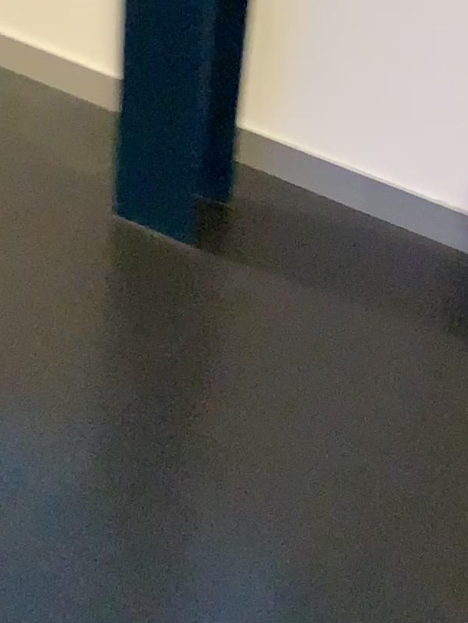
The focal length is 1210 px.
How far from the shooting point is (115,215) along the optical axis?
2152mm

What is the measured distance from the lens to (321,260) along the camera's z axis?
7.02ft

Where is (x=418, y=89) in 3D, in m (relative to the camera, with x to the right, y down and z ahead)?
(0.32, -0.38, 2.07)

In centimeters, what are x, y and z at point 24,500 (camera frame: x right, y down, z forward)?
(-28, 25, 169)

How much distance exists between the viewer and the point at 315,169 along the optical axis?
2.28 meters

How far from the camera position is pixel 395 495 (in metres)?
1.75

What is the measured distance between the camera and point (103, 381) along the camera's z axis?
6.12 ft

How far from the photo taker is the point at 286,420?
1.84 meters

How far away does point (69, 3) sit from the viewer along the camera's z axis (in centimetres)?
239

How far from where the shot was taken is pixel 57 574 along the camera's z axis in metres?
1.61

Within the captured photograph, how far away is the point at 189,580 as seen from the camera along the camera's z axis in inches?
63.8
